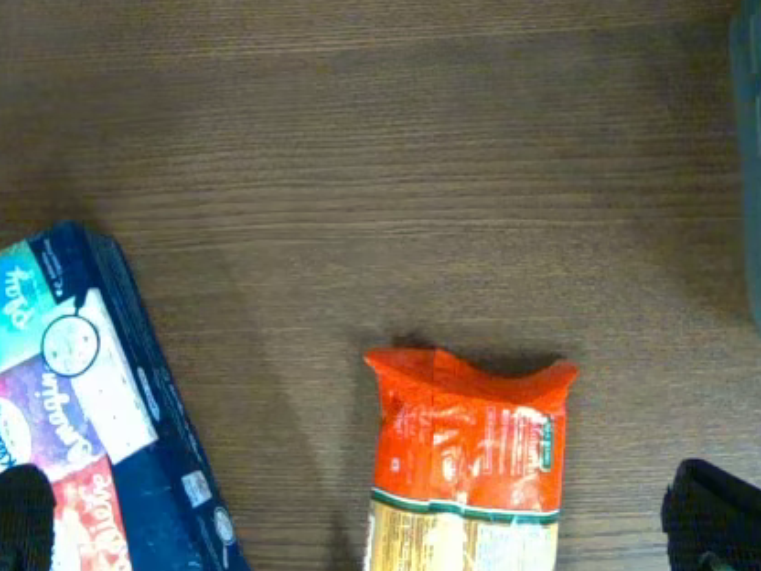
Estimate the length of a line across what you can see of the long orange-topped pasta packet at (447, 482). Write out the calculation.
Real span: about 8.2 cm
Edge pixels: (374, 481), (561, 485)
Apparent span = sqrt((561 - 374)^2 + (485 - 481)^2) = 187 px
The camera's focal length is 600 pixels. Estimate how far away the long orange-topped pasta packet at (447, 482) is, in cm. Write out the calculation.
Depth = focal length * real span / apparent span = 600 * 8.2 / 187 = 26.3 cm
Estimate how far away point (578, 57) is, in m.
0.307
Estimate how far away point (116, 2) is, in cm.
34.5
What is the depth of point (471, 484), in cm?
25.3
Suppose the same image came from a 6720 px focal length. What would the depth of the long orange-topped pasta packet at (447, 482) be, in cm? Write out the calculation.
Depth = focal length * real span / apparent span = 6720 * 8.2 / 187 = 294.7 cm
